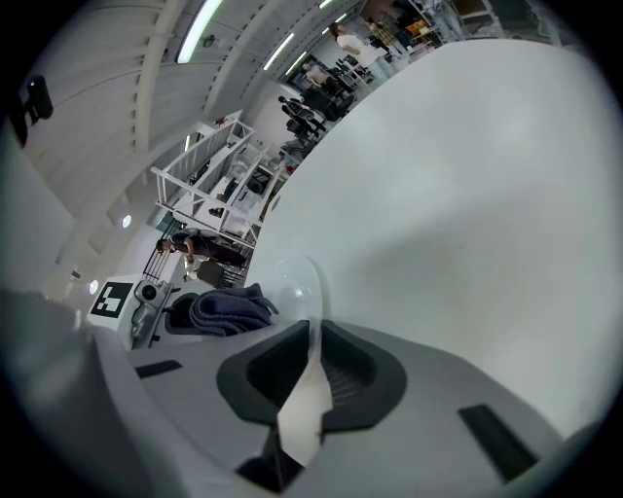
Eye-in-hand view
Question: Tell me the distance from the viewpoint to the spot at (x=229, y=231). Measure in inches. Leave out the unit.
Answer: 81.2

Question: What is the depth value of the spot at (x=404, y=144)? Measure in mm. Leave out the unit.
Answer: 135

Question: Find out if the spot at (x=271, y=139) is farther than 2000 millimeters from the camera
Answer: Yes.

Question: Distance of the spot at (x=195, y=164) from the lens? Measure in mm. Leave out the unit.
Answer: 1856

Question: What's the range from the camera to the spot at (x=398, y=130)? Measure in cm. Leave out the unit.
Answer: 14.9

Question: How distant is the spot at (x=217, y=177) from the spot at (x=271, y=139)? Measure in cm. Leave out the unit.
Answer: 481.9

